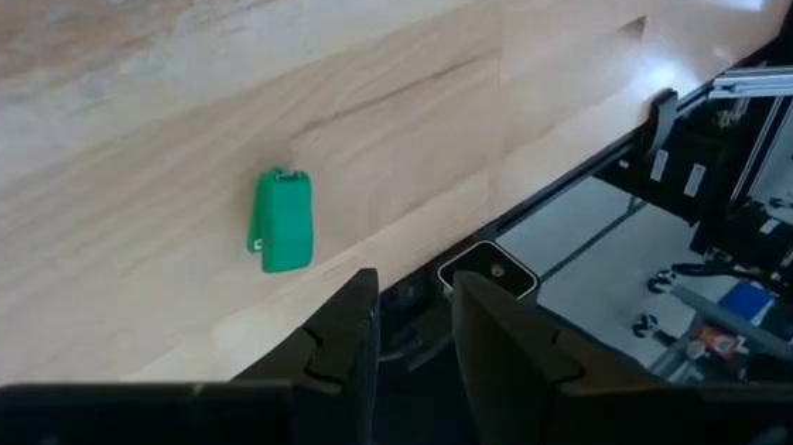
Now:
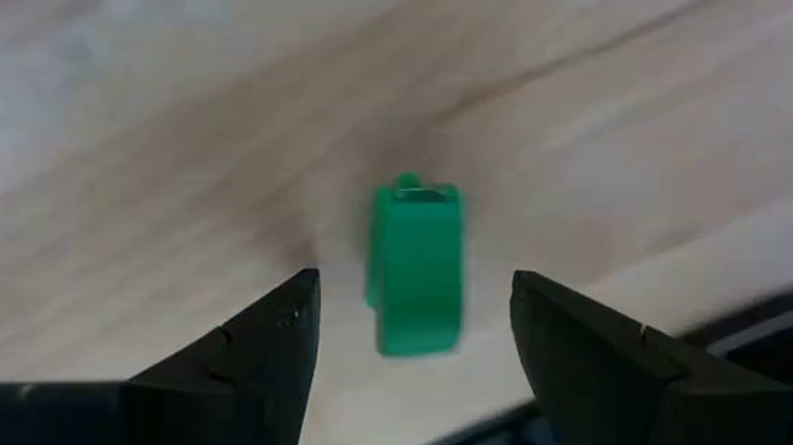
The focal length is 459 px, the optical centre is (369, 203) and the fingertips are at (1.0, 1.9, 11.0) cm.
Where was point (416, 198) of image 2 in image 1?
[285, 179]
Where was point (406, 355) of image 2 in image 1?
[279, 271]
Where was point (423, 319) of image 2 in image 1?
[292, 250]
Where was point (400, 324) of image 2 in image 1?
[279, 253]
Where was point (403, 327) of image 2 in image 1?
[280, 255]
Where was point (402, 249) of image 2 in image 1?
[280, 209]
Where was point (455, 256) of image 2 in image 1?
[309, 212]
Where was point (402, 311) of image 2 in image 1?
[280, 245]
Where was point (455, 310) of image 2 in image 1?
[310, 244]
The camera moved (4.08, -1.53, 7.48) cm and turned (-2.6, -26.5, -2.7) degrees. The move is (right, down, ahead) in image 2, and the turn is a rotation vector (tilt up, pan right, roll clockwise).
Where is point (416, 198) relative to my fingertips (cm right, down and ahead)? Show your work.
Same point in image 1: (285, 179)
Lens distortion: small
With the camera's turn undone = (285, 179) rotated by (2.6, 26.5, 2.7) degrees = (504, 158)
Disparity in x = 504 − 416 = 88 px
Pixels from centre = 504 − 369 = 135 px
Depth = (focal length × move right − pixels from centre × move ahead) ÷ disparity = (459 × 4.08 − 135 × 7.48) ÷ 88 = (1872.72 − 1009.8) ÷ 88 = 862.92 ÷ 88 = 9.8 cm
Right of the camera = (x − centre x) × depth ÷ focal length = (416 − 369) × 9.8 ÷ 459 = 1.0 cm
Down from the camera = (y − centre y) × depth ÷ focal length = (198 − 203) × 9.8 ÷ 459 = -0.1 cm
From the fingertips = (right, down, depth) − fingertips = (1.0, -0.1, 9.8) − (1.0, 1.9, 11.0) = (0.0, -2.0, -1.2) cm
Between the fingers? no
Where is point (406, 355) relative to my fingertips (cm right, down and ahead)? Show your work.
Same point in image 1: (279, 271)
Lens distortion: small
With the camera's turn undone = (279, 271) rotated by (2.6, 26.5, 2.7) degrees = (493, 251)
Disparity in y = 251 − 355 = -104 px
Pixels from centre = 251 − 203 = 48 px
Depth = (focal length × move down − pixels from centre × move ahead) ÷ disparity = (459 × (-1.53) − 48 × 7.48) ÷ (-104) = (-702.27 − 359.04) ÷ (-104) = -1061.31 ÷ (-104) = 10.2 cm
Right of the camera = (x − centre x) × depth ÷ focal length = (406 − 369) × 10.2 ÷ 459 = 0.8 cm
Down from the camera = (y − centre y) × depth ÷ focal length = (355 − 203) × 10.2 ÷ 459 = 3.4 cm
From the fingertips = (right, down, depth) − fingertips = (0.8, 3.4, 10.2) − (1.0, 1.9, 11.0) = (-0.2, 1.5, -0.8) cm
Between the fingers? maybe
